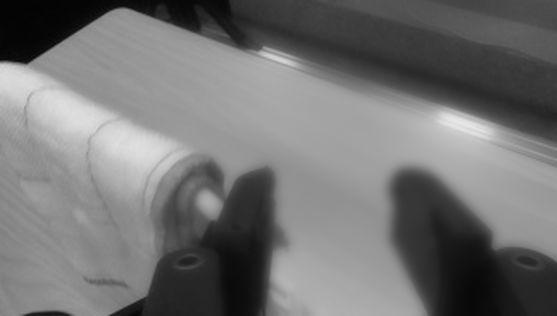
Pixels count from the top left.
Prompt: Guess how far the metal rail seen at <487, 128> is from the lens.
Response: Around 44.1 inches

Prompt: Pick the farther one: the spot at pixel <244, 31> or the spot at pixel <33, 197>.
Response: The spot at pixel <244, 31>

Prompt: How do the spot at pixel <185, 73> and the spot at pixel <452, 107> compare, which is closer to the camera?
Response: The spot at pixel <185, 73>

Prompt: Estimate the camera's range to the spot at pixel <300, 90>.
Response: Around 17.3 inches

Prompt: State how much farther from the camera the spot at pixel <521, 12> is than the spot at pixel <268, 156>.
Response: Around 41.9 inches

